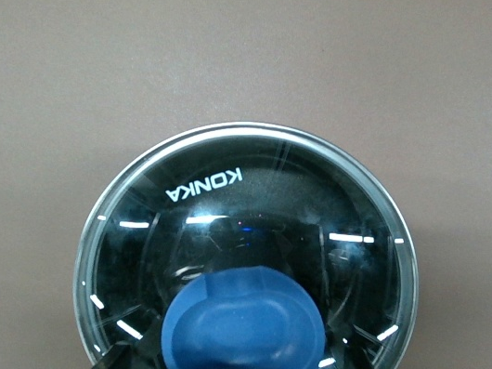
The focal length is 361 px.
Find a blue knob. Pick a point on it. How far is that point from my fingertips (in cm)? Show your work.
Where the fingertips would meet: at (239, 352), depth ≈ 16.4 cm
Blue knob: at (243, 335), depth ≈ 13.3 cm
Forward = object depth − fingertip depth = 13.3 − 16.4 = -3.1 cm
Right of the fingertips ≈ 0.4 cm
Down from the fingertips ≈ -1.8 cm
Straight-line distance = √(forward² + right² + down²) = √((-3.1)² + 0.4² + (-1.8)²) = 3.6 cm
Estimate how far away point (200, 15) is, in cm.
23.8
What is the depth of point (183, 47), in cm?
24.2
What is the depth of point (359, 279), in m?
0.179
